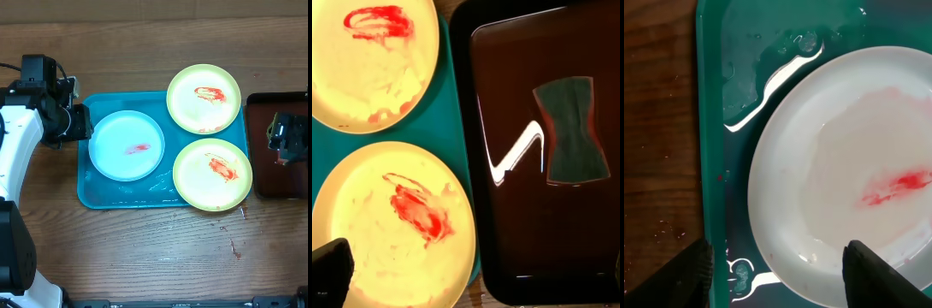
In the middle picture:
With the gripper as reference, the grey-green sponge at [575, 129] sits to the right.
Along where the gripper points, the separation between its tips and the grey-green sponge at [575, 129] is 0.172 m.
